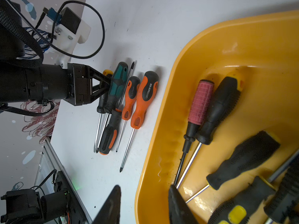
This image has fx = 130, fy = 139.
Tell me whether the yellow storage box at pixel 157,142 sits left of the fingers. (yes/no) no
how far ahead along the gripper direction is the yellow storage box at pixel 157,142 I'd say 7.0 centimetres.
